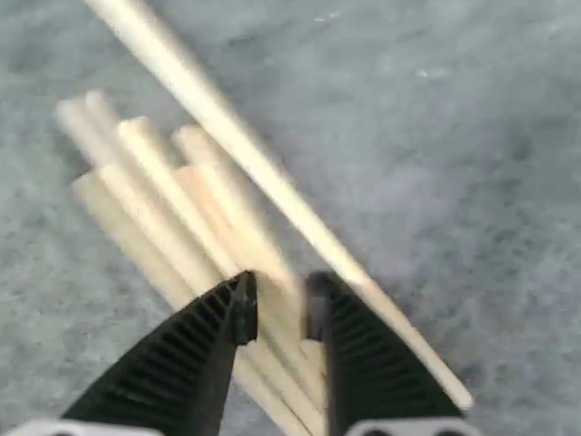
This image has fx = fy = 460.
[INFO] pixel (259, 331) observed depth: 0.139 metres.
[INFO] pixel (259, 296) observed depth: 0.134 metres.
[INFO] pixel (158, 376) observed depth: 0.090 metres.
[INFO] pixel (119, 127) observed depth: 0.109 metres.
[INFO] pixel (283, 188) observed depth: 0.119 metres.
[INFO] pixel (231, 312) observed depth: 0.112 metres.
